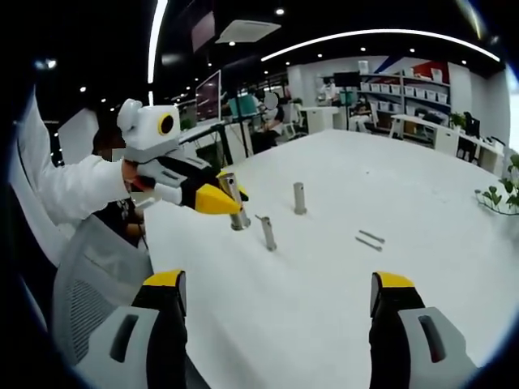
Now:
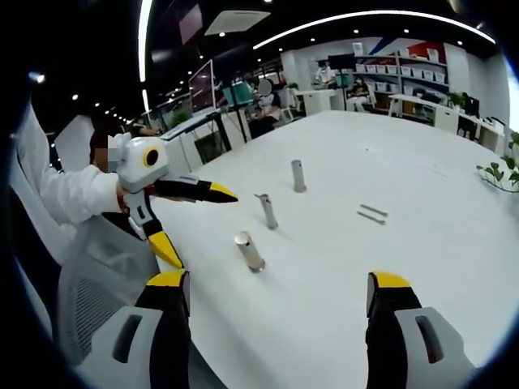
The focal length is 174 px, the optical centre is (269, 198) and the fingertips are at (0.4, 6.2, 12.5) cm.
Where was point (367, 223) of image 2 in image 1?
[364, 249]
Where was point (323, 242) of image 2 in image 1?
[321, 267]
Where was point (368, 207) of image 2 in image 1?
[366, 233]
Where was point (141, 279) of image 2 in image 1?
[134, 285]
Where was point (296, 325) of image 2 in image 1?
[290, 344]
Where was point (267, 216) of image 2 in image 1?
[266, 238]
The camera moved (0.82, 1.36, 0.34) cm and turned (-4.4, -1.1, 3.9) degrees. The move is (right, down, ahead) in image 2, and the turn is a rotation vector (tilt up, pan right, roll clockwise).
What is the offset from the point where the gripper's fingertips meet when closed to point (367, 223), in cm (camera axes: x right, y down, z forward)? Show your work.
Match in image 1: (364, 249)
Lens distortion: too large to triangulate
Depth ~ 24.0 cm
Right of the camera ~ 15.3 cm
Down from the camera ~ 3.8 cm
From the fingertips = (right, down, depth) - fingertips = (15.3, 3.8, 24.0) - (0.4, 6.2, 12.5) = (14.9, -2.4, 11.5) cm
Is that point where the fingertips would close? no
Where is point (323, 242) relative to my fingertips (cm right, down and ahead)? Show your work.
Match in image 1: (321, 267)
Lens distortion: small
Corrected for the turn = (321, 267) rotated by (4.4, 1.1, -3.9) degrees = (327, 249)
Shift in y = 249 - 242 = 7 px, too small to triangulate
Depth ~ 23.5 cm
Right of the camera ~ 7.8 cm
Down from the camera ~ 6.3 cm
From the fingertips = (right, down, depth) - fingertips = (7.8, 6.3, 23.5) - (0.4, 6.2, 12.5) = (7.4, 0.1, 11.0) cm
Is that point where the fingertips would close? no
